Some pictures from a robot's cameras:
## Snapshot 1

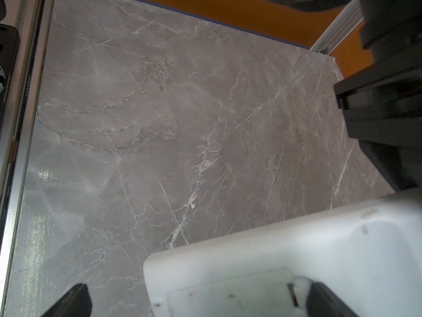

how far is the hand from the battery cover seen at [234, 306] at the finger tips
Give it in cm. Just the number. 2.0
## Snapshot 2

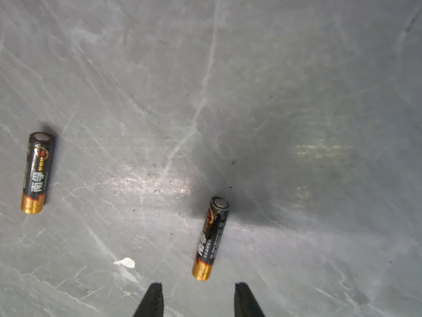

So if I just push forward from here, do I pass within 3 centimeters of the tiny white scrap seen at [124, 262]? no
